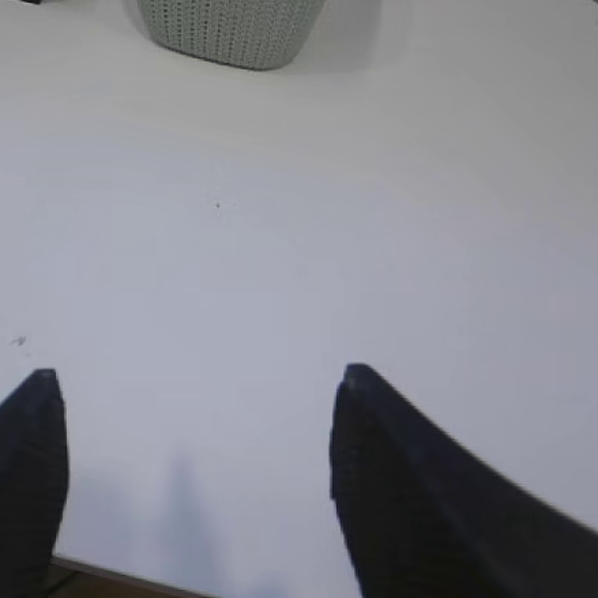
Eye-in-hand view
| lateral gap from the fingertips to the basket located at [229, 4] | Right 3.1 centimeters |
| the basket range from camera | 46.8 centimeters |
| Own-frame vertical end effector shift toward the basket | Up |
